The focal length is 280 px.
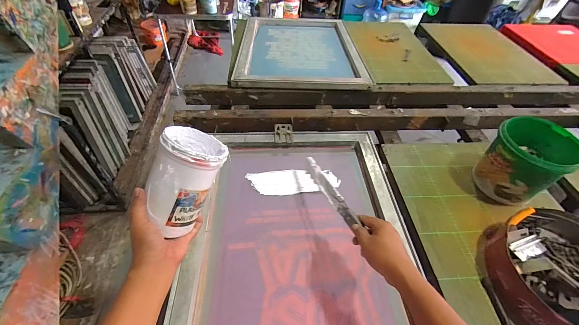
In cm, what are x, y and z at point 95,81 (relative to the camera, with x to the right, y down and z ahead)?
(-109.5, -45.9, 156.3)

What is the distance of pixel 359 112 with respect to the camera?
0.862m

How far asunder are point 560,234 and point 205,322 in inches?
31.29

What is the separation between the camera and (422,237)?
2.078 ft

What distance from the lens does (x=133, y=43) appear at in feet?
6.299

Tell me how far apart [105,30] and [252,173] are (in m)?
2.374

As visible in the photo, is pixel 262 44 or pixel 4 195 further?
pixel 262 44

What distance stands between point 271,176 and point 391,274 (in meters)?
0.400

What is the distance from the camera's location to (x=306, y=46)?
117.7 cm

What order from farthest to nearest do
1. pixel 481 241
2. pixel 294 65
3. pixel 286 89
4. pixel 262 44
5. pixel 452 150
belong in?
pixel 262 44 → pixel 294 65 → pixel 286 89 → pixel 452 150 → pixel 481 241

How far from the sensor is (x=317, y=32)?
1.285m

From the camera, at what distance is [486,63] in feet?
4.104

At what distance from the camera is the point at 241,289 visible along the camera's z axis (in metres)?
0.530

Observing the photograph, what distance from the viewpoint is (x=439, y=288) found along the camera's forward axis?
0.556 meters

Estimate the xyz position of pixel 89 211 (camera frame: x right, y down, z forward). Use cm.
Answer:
(-113.0, 27.6, 156.7)

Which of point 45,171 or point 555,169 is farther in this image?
point 45,171

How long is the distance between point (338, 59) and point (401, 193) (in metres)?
0.621

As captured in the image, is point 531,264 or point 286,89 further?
point 286,89

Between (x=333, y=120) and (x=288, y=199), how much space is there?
0.308 metres

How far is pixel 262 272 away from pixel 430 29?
5.023 ft

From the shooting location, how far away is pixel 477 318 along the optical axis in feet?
1.708

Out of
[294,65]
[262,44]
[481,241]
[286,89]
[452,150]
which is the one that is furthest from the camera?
[262,44]

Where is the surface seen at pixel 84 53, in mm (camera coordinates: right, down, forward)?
(-1149, -611, 1547)
